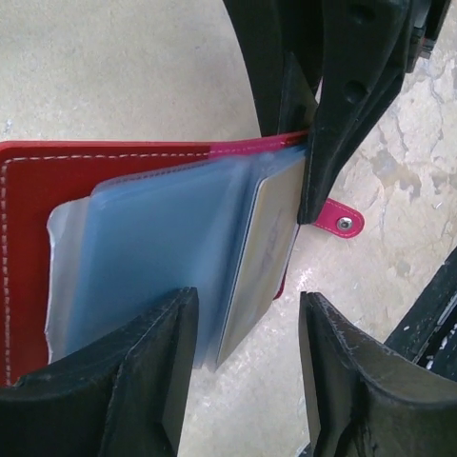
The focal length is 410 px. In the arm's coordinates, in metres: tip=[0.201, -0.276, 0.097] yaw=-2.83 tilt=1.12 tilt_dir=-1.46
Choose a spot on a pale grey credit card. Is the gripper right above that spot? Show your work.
Pale grey credit card: pixel (272, 224)
Spot straight below the gripper: (238, 300)
Gap right in the image ~ 0.010 m
Gap up in the image ~ 0.029 m
Image right, in the arm's axes = (cos(yaw), sin(yaw)) = (cos(-2.83), sin(-2.83)) = (-0.952, -0.307)
Image up, in the arm's axes = (-sin(yaw), cos(yaw)) = (0.307, -0.952)
Move = gap right * image right + gap up * image up = 0.010 * (-0.952, -0.307) + 0.029 * (0.307, -0.952) = (-0.001, -0.031) m
New position = tip + move = (0.201, -0.276) + (-0.001, -0.031) = (0.200, -0.307) m
Distance to move = sqrt((-0.001)**2 + (-0.031)**2) = 0.031 m
Lined up (within 0.02 m)? 0.031 >= 0.02, so no
